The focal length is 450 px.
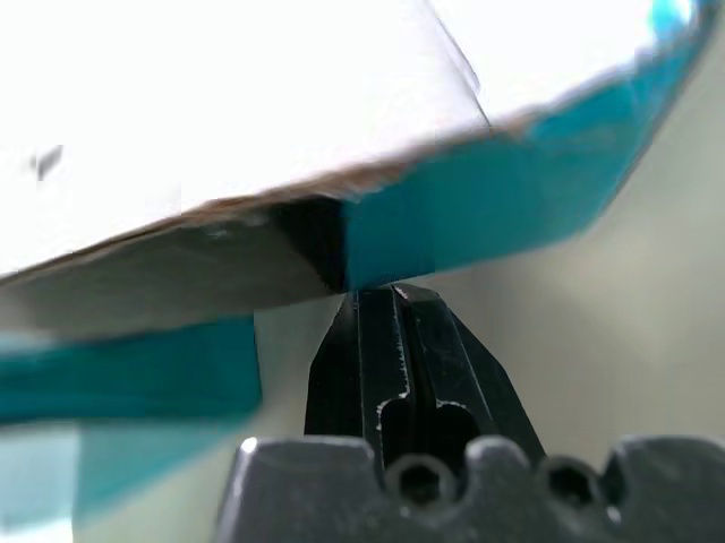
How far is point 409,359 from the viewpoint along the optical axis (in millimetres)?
65

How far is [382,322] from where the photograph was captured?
0.069 meters

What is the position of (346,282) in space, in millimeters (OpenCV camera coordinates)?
(-2, 2, 76)

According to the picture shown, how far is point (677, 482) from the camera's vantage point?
0.044 metres

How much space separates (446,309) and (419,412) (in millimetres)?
18

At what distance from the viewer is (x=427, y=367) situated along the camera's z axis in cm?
6.4

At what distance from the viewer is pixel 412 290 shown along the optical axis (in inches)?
3.08

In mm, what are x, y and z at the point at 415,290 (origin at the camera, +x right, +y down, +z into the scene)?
(10, 3, 78)

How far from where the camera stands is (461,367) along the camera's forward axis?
0.212 ft

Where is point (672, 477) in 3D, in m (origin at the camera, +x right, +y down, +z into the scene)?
(0.031, 0.021, 0.044)

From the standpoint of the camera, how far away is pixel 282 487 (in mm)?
43

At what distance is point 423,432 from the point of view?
0.062 meters

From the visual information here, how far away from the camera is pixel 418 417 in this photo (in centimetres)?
6.3
